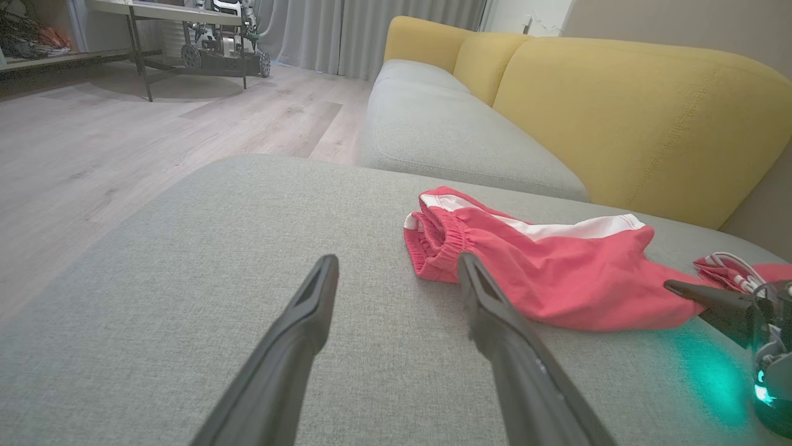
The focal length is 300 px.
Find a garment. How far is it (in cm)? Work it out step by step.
Pixel: (576, 274)
Edges: (406, 242), (664, 281)
Size in the image = √((664 − 406)² + (281 − 242)²) = 261 px
True size ≈ 25.8 cm
Distance from the camera = focal length × true size / size in the image = 300 × 25.8 / 261 = 29.7 cm
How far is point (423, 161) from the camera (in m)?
0.665
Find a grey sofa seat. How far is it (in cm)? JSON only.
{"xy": [127, 345], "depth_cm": 19.1}
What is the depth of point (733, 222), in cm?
69.8
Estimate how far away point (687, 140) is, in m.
0.597
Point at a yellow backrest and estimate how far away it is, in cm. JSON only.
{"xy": [661, 118], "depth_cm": 62.0}
